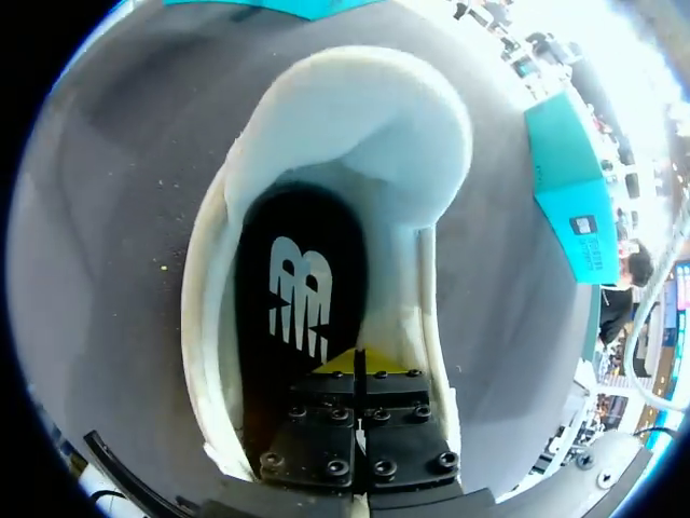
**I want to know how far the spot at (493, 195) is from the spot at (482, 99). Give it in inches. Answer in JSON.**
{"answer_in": 7.6}

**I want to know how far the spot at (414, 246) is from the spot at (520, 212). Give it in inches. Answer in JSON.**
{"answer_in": 10.3}

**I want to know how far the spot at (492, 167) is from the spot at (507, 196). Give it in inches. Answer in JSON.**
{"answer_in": 1.7}

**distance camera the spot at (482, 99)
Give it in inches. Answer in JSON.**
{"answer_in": 10.0}

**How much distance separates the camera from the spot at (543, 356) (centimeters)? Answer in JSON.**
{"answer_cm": 28.3}

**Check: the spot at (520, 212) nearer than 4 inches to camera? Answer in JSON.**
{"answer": false}

